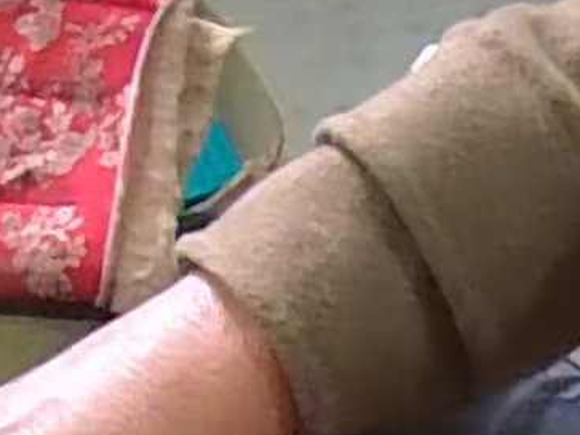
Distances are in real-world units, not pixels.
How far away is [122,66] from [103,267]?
94 millimetres

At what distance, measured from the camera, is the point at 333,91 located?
148.4 cm

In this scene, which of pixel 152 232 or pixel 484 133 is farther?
pixel 152 232

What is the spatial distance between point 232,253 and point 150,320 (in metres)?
0.025

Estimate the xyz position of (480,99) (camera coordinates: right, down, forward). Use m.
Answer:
(0.045, -0.028, 0.293)

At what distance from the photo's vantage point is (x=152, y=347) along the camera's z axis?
275 millimetres

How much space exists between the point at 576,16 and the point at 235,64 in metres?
0.704

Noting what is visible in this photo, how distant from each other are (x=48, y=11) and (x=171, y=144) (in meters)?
0.082

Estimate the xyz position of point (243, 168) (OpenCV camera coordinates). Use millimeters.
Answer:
(-38, -40, 988)

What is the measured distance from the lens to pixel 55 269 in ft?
1.374

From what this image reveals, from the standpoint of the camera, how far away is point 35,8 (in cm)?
48.5

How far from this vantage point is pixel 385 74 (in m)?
1.497

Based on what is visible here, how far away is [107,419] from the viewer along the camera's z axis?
0.262 meters

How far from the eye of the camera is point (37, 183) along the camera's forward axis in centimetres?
44.2

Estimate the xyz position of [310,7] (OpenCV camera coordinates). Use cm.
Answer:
(2.5, -24.9, 142.4)

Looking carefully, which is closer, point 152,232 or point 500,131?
point 500,131

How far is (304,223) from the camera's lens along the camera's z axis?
0.943 ft

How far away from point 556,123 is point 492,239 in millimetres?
32

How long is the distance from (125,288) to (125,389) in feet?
0.490

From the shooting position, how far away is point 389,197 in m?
0.286
